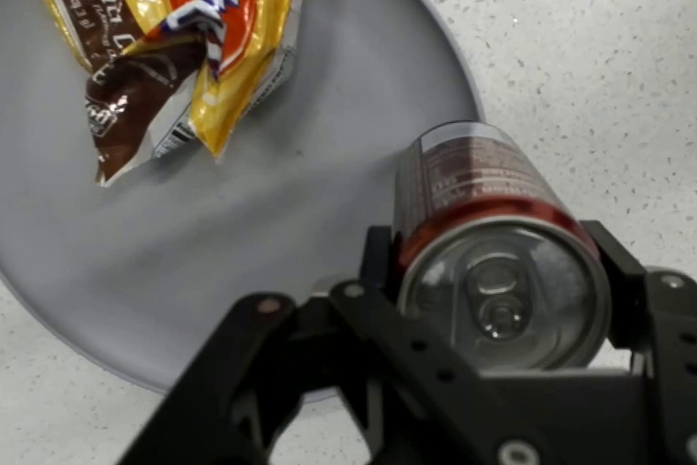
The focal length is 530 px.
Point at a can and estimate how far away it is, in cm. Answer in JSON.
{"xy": [505, 281], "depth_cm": 14.2}
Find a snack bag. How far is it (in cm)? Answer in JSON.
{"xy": [220, 32], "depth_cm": 18.7}
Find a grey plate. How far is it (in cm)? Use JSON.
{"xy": [128, 261], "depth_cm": 29.0}
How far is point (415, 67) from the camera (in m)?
0.239
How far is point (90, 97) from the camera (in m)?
0.209
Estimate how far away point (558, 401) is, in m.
0.089
